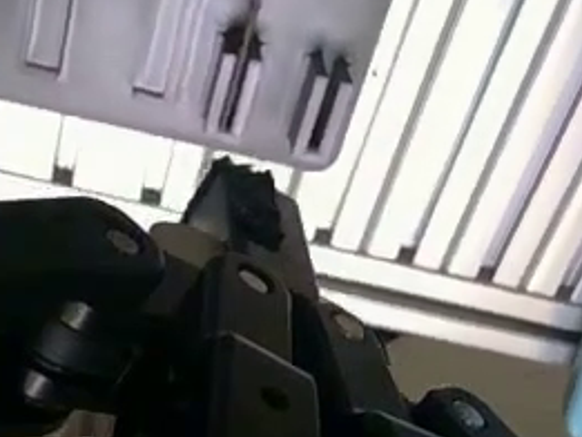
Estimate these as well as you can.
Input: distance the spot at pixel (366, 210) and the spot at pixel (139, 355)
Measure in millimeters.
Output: Approximately 294 mm.
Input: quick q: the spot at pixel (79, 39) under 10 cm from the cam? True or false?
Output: False
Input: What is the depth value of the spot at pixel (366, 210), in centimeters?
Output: The depth is 39.7 cm.
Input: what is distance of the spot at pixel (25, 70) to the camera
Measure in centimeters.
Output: That's 33.8 cm.
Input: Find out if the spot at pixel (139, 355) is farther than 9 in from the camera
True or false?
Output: False
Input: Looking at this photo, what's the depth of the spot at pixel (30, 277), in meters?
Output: 0.094 m from the camera.
